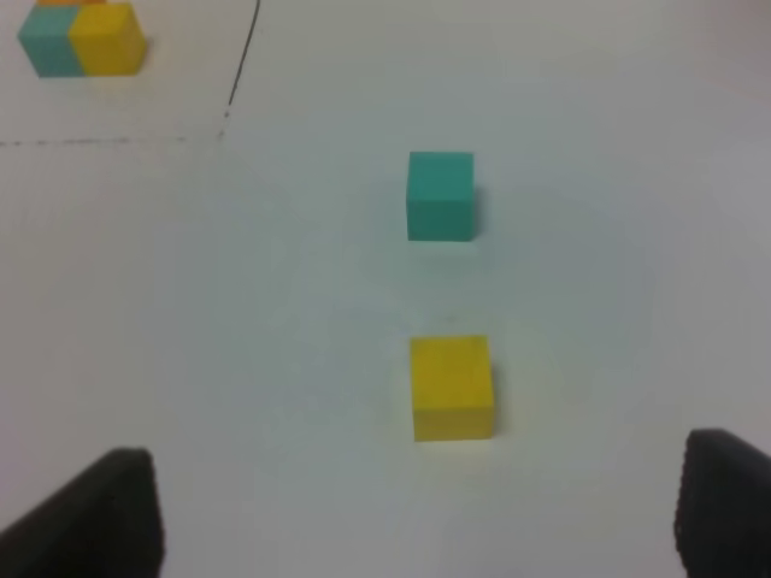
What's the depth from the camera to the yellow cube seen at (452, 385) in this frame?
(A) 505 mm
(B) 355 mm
(B) 355 mm
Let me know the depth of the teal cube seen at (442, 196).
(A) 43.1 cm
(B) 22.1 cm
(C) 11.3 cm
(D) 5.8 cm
(A) 43.1 cm
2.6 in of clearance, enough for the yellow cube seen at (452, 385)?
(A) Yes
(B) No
(A) Yes
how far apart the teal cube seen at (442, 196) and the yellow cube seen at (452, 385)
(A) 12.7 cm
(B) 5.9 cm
(A) 12.7 cm
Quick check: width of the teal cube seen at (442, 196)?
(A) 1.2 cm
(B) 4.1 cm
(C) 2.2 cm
(B) 4.1 cm
